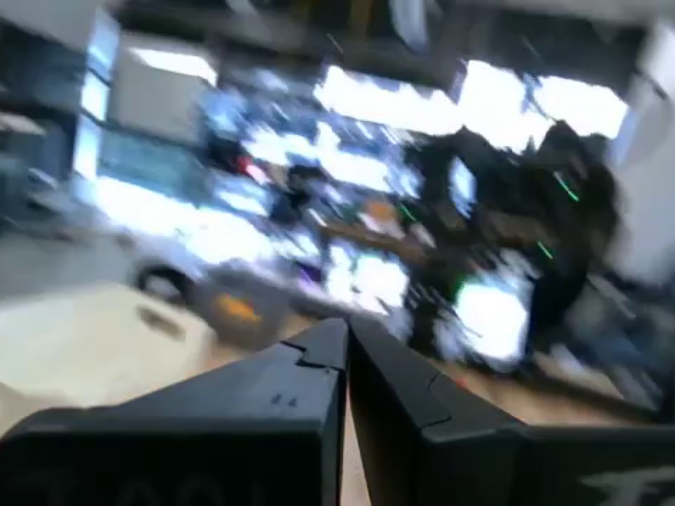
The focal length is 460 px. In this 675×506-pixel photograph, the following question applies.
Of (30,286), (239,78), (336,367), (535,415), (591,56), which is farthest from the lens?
(239,78)

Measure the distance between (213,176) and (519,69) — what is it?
2.580 metres

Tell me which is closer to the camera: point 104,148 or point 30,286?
point 30,286

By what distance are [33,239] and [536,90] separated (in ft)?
12.407

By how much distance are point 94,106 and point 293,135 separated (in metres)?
1.991

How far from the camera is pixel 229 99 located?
12.991ft

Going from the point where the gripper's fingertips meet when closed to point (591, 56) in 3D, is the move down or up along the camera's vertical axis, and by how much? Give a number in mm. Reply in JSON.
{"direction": "up", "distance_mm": 1333}

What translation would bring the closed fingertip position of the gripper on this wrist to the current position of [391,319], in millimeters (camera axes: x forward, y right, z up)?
(719, 94, -100)

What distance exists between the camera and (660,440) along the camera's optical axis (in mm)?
36

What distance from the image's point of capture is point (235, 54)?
12.926ft

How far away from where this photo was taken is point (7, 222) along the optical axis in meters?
3.196

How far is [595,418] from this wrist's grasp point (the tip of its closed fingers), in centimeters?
74.1

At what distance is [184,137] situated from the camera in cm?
407.6

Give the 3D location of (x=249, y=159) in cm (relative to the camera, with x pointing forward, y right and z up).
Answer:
(395.0, -77.8, 82.0)

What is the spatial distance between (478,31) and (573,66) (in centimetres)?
68.8

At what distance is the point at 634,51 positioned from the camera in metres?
3.092

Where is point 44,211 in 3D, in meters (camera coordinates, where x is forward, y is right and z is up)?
(3.806, -2.591, 0.368)

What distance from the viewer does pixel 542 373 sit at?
78.1 centimetres

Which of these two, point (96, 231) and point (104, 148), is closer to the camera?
point (96, 231)

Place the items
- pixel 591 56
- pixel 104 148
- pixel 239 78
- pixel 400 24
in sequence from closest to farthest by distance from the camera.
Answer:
pixel 591 56, pixel 400 24, pixel 239 78, pixel 104 148

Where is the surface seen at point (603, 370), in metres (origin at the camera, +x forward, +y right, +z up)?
(0.838, 0.470, -0.209)

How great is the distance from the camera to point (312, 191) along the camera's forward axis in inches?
149.19

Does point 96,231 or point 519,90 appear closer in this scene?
point 519,90

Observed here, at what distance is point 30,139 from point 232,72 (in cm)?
184.5

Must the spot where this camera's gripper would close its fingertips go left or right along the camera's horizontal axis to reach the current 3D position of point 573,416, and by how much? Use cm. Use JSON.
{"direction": "right", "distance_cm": 34.2}

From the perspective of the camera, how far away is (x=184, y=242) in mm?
4087

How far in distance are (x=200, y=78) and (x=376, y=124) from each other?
1.663 m
